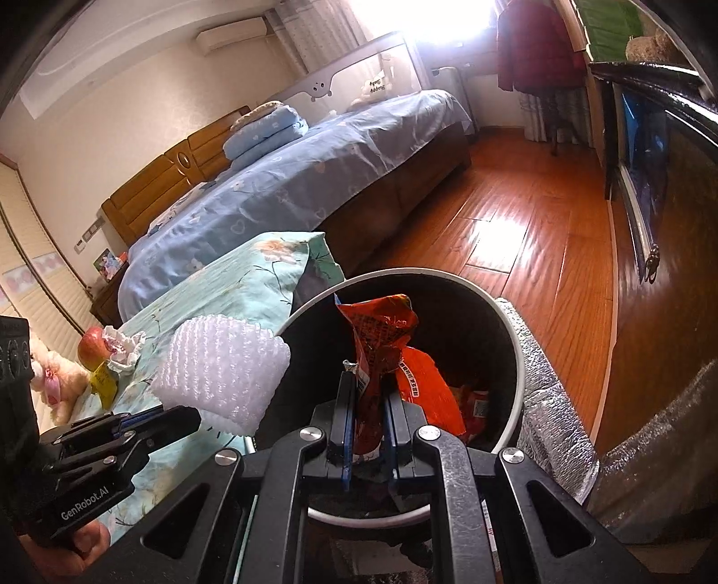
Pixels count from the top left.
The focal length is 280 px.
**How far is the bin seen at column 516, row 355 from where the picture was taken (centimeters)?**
14.2 cm

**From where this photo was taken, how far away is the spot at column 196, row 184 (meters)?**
2.140 m

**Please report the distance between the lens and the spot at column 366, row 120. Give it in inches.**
36.6 in

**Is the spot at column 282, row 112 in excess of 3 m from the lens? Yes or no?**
no

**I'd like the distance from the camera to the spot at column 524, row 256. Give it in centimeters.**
81.4 cm

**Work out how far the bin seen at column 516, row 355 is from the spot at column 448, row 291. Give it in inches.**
3.4 in

